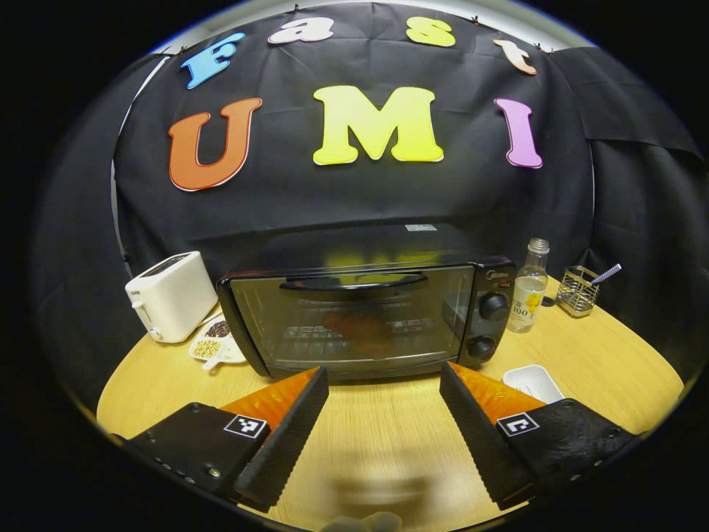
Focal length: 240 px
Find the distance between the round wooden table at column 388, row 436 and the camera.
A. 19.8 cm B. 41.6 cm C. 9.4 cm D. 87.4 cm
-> A.
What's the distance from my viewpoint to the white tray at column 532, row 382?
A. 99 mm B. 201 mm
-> B.
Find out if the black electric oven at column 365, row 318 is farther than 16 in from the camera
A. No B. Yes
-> A.
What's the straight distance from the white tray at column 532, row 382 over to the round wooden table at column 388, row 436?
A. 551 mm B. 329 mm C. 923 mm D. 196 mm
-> D.
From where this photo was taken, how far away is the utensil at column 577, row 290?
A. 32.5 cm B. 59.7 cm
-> A.
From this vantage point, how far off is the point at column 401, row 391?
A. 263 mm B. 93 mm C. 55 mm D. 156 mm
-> A.
